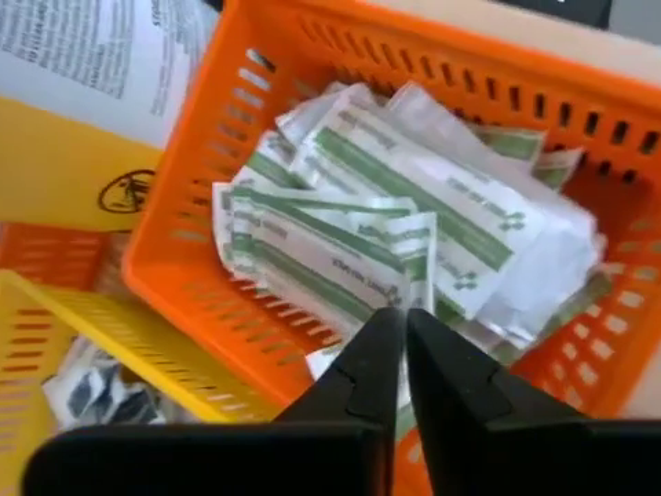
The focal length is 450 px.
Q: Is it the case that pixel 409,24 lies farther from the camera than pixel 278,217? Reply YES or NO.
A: NO.
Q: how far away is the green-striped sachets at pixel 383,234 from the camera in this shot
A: 13.0 cm.
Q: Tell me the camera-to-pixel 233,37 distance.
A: 15.1 cm.
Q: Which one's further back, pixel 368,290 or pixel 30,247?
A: Pixel 30,247.
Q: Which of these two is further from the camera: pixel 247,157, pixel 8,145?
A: Pixel 247,157.
